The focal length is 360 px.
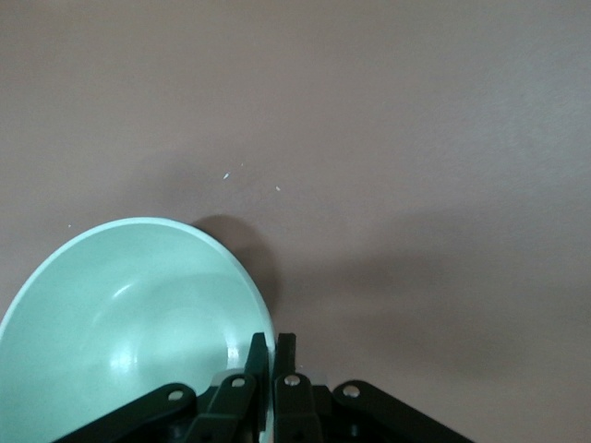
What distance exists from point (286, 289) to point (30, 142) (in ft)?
1.31

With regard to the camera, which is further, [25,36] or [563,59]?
[25,36]

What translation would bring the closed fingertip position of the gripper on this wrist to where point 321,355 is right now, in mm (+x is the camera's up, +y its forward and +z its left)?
(-65, 170, -33)

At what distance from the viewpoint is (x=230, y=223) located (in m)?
0.36

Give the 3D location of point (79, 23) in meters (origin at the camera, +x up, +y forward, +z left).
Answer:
(0.237, 0.420, 0.259)

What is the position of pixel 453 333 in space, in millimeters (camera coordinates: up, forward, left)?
(-91, 290, -127)

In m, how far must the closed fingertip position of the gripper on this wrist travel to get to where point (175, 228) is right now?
0.07

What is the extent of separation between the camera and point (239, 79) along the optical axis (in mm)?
347

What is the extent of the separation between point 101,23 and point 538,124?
0.46m

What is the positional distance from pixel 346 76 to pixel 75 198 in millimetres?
359

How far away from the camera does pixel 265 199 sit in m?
0.34

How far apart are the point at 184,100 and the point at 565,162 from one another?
34.4 centimetres

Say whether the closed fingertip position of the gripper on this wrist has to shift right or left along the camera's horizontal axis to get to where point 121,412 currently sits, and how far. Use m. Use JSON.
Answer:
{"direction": "left", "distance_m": 0.040}

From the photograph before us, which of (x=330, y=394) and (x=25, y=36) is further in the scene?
(x=25, y=36)

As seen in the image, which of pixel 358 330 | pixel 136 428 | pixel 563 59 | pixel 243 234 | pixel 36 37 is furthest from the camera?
pixel 36 37

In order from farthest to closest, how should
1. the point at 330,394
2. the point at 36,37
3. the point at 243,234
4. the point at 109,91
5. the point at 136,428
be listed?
1. the point at 36,37
2. the point at 109,91
3. the point at 243,234
4. the point at 330,394
5. the point at 136,428

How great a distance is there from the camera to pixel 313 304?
334mm

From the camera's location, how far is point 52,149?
17.75 inches

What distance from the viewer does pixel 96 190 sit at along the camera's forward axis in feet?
1.40

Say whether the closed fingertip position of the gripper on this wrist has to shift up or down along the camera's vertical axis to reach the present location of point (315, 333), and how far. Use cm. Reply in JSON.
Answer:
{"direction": "down", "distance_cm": 4.4}

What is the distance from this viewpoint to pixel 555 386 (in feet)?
0.88

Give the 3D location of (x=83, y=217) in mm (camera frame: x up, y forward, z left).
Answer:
(7, 438, 265)

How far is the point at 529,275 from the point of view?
0.879 ft

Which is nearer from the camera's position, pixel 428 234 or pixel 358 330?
pixel 428 234

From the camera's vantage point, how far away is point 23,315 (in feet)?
0.57

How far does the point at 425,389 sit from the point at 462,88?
0.818 feet

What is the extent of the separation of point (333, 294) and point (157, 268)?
176mm
